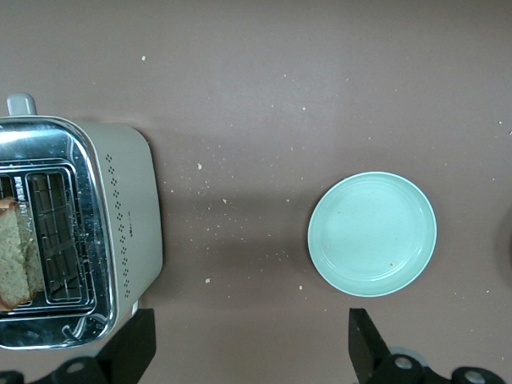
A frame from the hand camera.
Question: If a grasp were aimed at the exact centre of this view, on which side of the gripper would the toaster be, left or right?
Answer: left

Question: Suppose you trimmed away the left half of the picture. Would most of the toaster remain?
Answer: no

Question: Would the mint-green plate at [373, 223] get closer to the centre if the camera's view shifted left?
Answer: no

